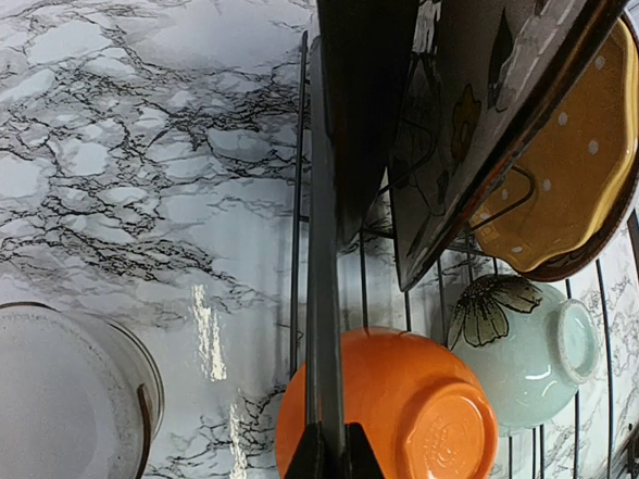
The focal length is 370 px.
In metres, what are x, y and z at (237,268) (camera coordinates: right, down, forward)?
(-0.044, 0.016, 0.192)

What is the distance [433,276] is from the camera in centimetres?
24.6

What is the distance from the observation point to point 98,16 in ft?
0.643

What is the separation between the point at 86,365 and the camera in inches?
5.70

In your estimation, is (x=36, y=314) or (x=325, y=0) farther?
(x=36, y=314)

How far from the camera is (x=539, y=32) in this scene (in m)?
0.058

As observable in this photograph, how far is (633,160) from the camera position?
0.370ft

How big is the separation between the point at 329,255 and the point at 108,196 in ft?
0.471

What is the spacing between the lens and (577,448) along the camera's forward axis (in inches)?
10.73

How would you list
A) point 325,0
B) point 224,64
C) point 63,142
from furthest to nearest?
point 224,64 → point 63,142 → point 325,0

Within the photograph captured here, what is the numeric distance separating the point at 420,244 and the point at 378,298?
0.265 feet

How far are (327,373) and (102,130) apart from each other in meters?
0.185

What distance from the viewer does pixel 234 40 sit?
0.776ft

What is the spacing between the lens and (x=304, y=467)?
0.224 ft

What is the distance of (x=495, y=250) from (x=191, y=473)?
20.5 centimetres

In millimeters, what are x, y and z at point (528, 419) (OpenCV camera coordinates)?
(127, 110, 180)

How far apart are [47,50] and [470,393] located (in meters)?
0.312

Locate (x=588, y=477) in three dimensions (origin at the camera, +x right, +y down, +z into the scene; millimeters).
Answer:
(299, 265, 271)

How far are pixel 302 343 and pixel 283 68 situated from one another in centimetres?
18.9

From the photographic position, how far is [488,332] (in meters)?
0.194

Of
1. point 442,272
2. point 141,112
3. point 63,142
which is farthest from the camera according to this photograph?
point 442,272

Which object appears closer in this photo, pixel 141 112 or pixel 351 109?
pixel 351 109
